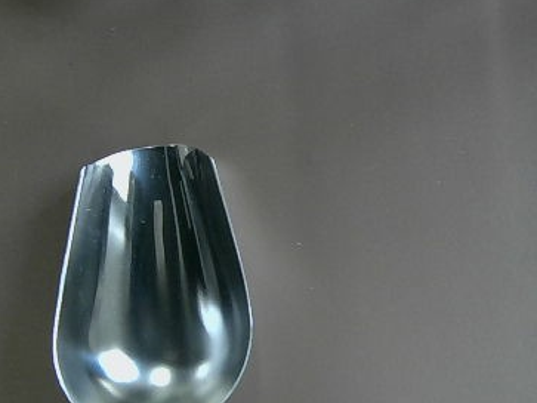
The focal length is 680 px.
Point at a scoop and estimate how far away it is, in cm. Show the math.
Position in the image: (154, 311)
Edge pixels: (53, 358), (246, 358)
Span in the image = 246 - 53 = 193 px
Real span ≈ 9.2 cm
Depth = focal length × real span / span in the image = 680 × 9.2 / 193 = 32.4 cm
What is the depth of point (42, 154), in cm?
37.1
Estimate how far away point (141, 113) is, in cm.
37.0
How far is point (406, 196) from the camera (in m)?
0.364
